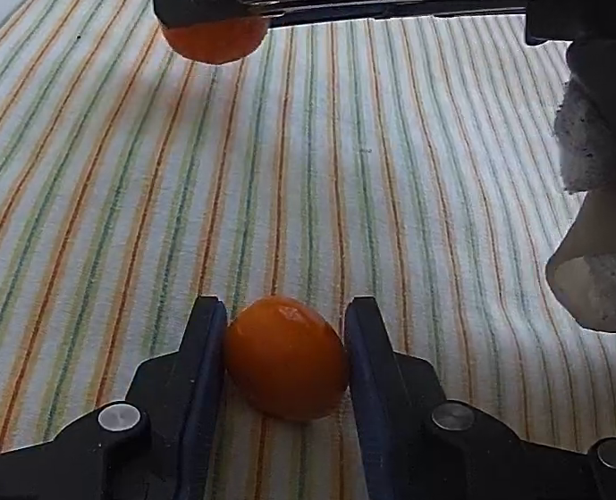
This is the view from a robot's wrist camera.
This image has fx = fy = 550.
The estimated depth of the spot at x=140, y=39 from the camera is 19 cm.
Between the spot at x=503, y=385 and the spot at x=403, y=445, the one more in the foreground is the spot at x=403, y=445.
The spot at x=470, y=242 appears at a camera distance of 17 cm.
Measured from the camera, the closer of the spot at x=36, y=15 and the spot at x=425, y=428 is the spot at x=425, y=428.
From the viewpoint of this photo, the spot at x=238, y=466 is 11 cm away.
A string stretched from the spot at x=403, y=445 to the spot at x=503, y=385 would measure 8 cm.
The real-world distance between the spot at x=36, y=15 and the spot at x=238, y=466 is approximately 17 cm.
